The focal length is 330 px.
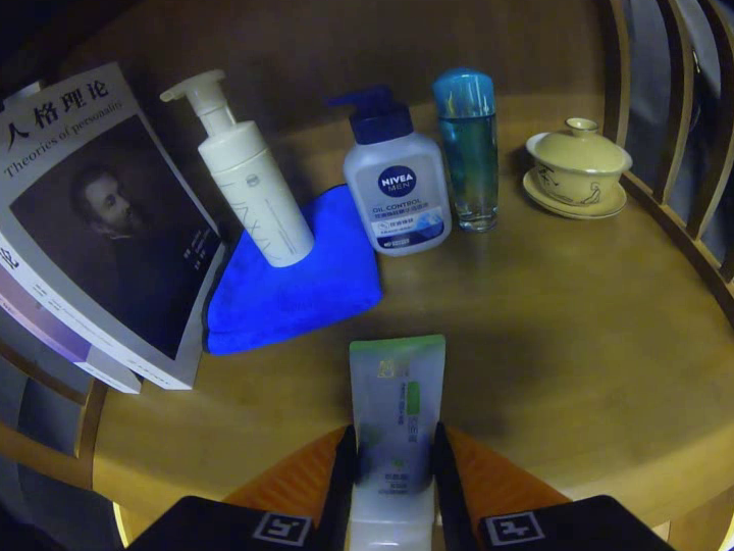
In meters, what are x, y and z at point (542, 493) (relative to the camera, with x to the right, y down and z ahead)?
(0.052, 0.075, 0.069)

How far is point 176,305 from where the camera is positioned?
22.3 centimetres

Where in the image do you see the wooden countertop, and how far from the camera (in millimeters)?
(587,348), 160 millimeters

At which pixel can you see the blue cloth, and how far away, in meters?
(297, 287), 0.228 meters

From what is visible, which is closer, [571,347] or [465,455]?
[465,455]

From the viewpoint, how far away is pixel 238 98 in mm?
244

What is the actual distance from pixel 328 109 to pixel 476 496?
314mm

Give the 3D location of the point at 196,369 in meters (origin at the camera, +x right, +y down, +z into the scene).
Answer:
(-0.134, 0.080, 0.225)

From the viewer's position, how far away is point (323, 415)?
179 millimetres

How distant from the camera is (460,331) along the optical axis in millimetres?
195

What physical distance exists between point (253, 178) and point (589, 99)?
304 millimetres

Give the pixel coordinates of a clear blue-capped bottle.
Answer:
[467,151]

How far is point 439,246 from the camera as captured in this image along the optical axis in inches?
9.87

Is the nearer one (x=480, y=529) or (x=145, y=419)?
(x=480, y=529)

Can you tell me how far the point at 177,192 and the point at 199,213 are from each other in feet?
0.113

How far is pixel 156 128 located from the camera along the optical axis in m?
0.222

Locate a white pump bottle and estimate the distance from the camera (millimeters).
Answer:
(251, 185), 208 millimeters

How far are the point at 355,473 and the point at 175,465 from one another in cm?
15.7

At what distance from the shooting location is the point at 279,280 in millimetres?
242

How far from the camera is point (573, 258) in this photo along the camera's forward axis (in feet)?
0.681

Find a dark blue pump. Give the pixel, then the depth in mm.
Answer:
(396, 187), 204 mm

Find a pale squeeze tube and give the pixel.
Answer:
(396, 399)

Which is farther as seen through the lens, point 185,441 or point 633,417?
point 185,441
